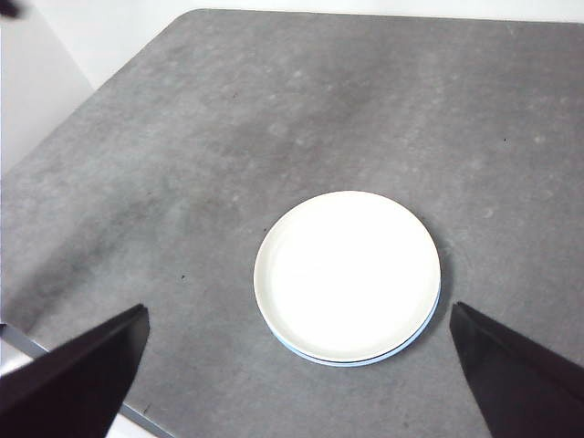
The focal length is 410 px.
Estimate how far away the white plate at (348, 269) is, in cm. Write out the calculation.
Actual size ~ 20.4 cm
Opposite edges: (254, 277), (439, 277)
Size in the image = 439 - 254 = 185 px
Distance from the camera = focal length * actual size / size in the image = 410 * 20.4 / 185 = 45.2 cm
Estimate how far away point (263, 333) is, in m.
0.460
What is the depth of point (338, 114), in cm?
65.6
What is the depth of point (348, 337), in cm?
43.3
